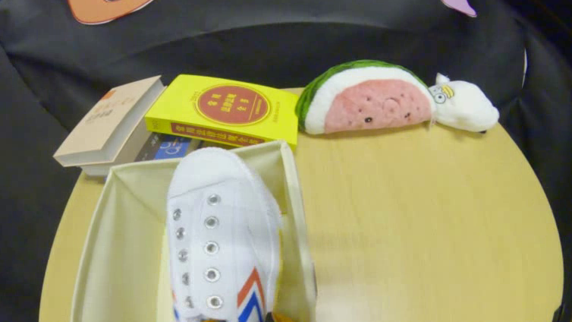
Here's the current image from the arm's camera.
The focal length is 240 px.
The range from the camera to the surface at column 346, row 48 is 59.1 cm.
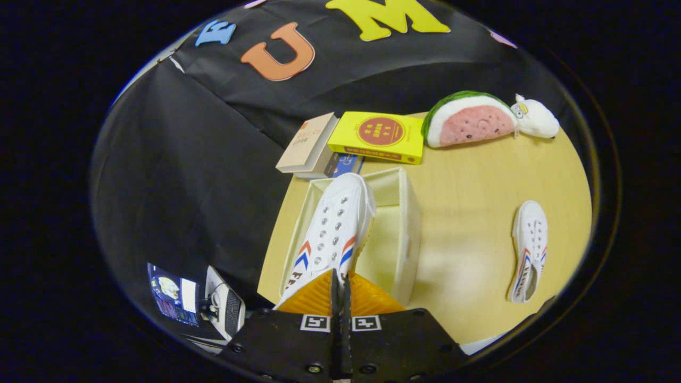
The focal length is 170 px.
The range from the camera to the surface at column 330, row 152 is 52.2 cm.
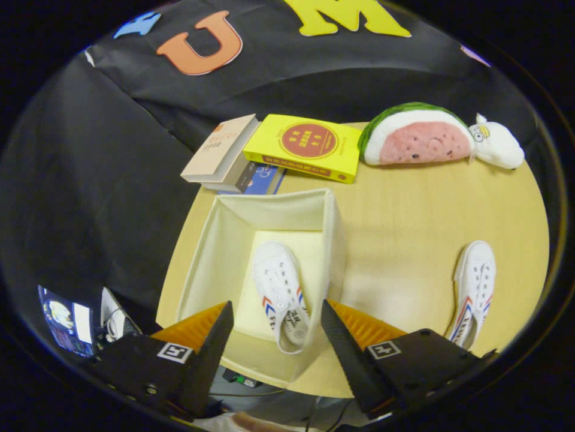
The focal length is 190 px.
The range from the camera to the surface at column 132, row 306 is 63.7 cm.
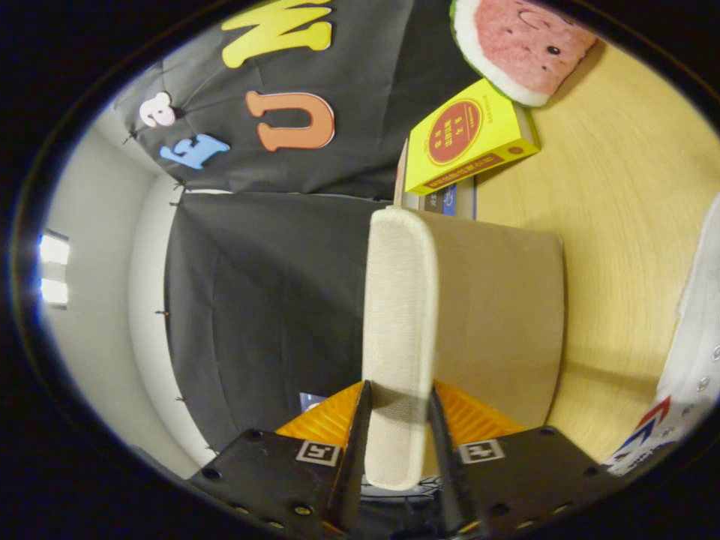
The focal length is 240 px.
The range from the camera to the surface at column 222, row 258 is 107.9 cm.
